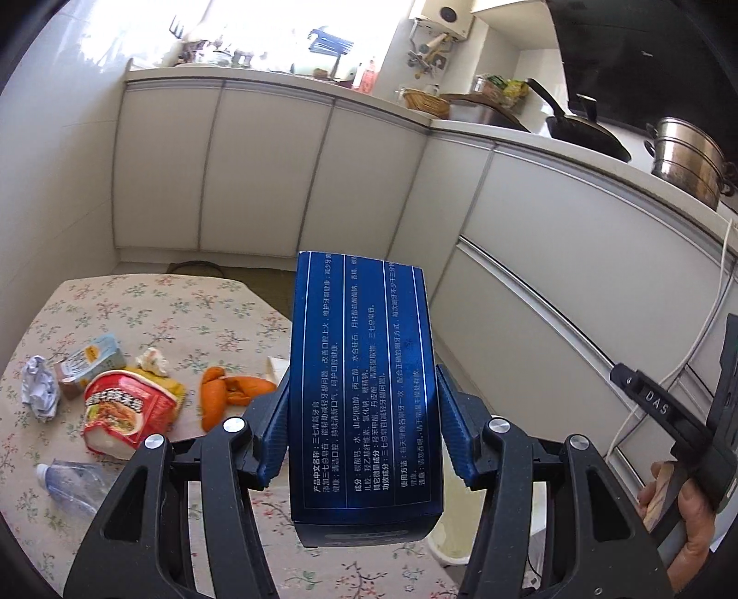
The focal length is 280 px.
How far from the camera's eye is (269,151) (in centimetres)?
84.5

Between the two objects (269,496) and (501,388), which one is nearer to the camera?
(269,496)

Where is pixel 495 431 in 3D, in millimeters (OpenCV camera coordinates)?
(37, 39, 72)

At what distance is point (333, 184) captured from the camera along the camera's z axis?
0.999m

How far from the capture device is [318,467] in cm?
8.4

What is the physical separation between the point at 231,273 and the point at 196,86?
0.738m

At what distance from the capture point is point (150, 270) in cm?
88.0

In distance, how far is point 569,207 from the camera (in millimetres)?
499

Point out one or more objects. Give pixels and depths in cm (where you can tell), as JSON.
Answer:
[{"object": "snack packet", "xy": [87, 362]}, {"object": "clear plastic bottle", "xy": [74, 483]}, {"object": "red noodle cup", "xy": [124, 414]}, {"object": "crumpled paper ball", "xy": [39, 387]}, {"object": "floral tablecloth", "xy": [138, 303], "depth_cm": 38.0}, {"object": "tall blue box", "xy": [364, 392], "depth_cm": 10.0}]

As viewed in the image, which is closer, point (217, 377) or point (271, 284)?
point (217, 377)

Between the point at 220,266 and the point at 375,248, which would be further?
the point at 375,248

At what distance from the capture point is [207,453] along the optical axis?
0.060 m

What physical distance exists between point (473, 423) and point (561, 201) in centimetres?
65.8

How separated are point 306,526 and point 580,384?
0.616 metres

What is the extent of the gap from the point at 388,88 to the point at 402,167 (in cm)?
70.1

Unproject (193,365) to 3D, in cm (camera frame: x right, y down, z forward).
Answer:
(-25.0, 9.2, 34.5)

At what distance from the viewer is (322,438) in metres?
0.090

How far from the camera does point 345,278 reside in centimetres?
12.1
